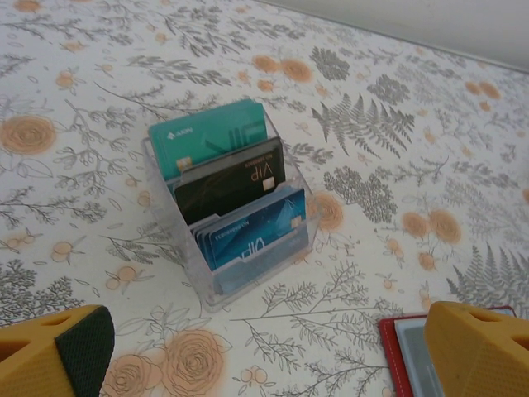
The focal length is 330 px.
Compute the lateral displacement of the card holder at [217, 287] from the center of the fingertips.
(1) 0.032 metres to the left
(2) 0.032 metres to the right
1
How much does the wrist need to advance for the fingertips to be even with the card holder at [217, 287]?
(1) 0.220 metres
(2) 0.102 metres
2
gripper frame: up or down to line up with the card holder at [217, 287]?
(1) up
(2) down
2
